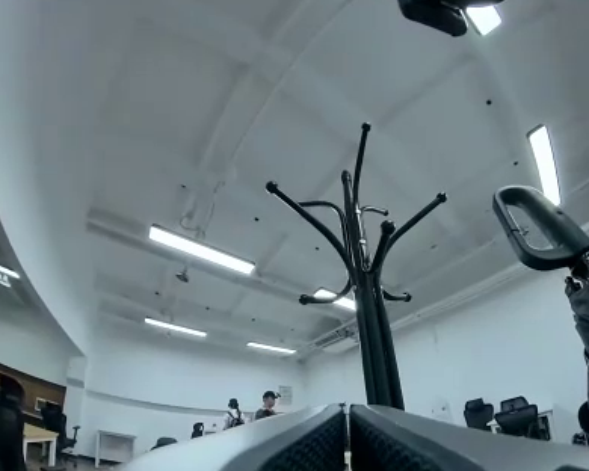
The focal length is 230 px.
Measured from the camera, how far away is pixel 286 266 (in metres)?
2.717

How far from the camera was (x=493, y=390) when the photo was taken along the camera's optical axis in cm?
167.8

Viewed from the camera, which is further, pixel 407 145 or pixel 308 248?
pixel 308 248

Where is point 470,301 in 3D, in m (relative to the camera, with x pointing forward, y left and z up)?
(2.506, -2.470, -0.837)

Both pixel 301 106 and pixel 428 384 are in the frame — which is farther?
pixel 428 384

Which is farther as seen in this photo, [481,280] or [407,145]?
[481,280]

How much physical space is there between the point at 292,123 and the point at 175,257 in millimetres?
1919

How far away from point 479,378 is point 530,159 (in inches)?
105.47

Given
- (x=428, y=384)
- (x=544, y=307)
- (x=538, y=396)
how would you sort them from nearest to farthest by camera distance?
1. (x=538, y=396)
2. (x=544, y=307)
3. (x=428, y=384)

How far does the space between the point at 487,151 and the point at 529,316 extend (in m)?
2.181

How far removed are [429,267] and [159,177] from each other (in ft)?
10.246

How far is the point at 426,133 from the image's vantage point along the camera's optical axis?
1.607m

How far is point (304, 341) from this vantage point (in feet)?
13.184

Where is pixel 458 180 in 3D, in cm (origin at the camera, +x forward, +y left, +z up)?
(180.0, -146.6, 59.1)

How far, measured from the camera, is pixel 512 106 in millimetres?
1272

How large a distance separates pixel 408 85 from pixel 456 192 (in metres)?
1.102

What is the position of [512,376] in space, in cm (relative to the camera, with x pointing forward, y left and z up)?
(158.5, -261.1, -160.8)

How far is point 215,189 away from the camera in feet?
6.920

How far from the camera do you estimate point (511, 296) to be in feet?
6.868

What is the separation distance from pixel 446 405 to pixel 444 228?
7.816ft

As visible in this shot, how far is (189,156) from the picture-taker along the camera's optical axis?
75.45 inches

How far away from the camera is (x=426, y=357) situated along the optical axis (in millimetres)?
2576

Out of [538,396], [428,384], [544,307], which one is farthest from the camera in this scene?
[428,384]
